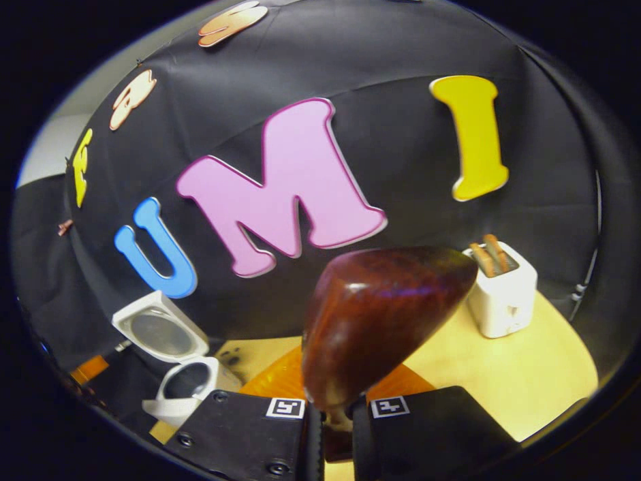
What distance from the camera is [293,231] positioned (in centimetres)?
41.3

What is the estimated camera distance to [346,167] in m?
0.354

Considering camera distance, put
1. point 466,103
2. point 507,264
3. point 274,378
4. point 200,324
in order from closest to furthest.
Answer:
1. point 274,378
2. point 466,103
3. point 507,264
4. point 200,324

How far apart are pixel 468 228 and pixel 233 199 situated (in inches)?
19.70

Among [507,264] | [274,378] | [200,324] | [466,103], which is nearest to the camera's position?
[274,378]

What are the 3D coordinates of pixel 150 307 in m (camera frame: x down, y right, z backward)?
(0.172, -0.401, -0.375)

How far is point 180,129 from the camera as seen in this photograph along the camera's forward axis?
1.129 ft

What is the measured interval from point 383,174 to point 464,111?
0.229 m

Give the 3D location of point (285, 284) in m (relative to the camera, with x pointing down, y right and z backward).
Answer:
(0.116, -0.081, -0.497)

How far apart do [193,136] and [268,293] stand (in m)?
0.447

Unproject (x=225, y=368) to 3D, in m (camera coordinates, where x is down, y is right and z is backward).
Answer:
(0.387, -0.261, -0.453)

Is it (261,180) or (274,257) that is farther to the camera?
(274,257)

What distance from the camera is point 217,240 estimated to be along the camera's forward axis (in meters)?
0.442

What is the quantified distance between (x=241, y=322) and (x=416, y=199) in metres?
0.620

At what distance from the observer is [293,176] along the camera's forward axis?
1.200ft

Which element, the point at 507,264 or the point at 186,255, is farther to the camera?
the point at 186,255

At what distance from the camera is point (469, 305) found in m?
0.474

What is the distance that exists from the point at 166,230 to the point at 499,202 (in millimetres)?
789

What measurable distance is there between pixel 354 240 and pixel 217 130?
36.9 centimetres

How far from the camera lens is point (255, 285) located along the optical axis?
0.503 m

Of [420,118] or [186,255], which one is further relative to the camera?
[186,255]

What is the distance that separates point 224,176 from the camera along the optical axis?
1.229 ft

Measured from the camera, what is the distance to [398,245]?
43.4 centimetres
